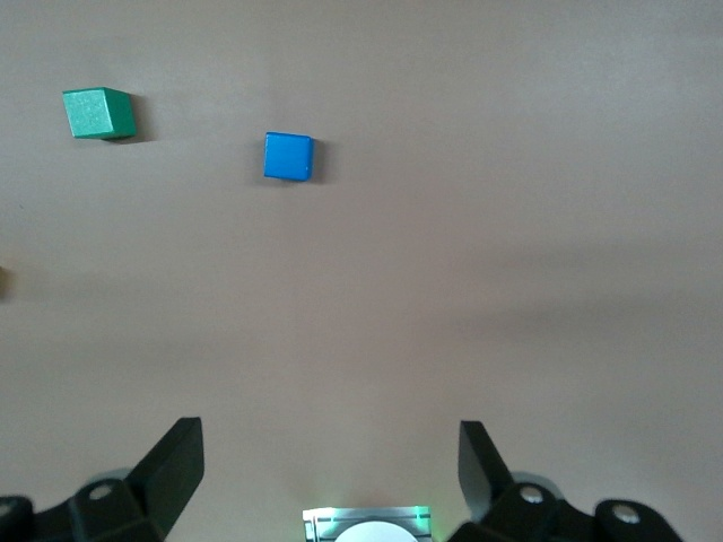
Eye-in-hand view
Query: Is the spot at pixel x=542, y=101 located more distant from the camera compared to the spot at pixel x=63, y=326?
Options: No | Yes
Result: No
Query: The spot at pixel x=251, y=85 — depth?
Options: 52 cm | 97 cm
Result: 52 cm
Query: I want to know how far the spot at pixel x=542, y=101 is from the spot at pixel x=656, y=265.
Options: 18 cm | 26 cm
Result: 26 cm
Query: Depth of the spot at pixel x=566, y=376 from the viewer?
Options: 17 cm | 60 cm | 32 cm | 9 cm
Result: 60 cm
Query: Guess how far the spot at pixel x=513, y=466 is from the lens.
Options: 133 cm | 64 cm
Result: 64 cm
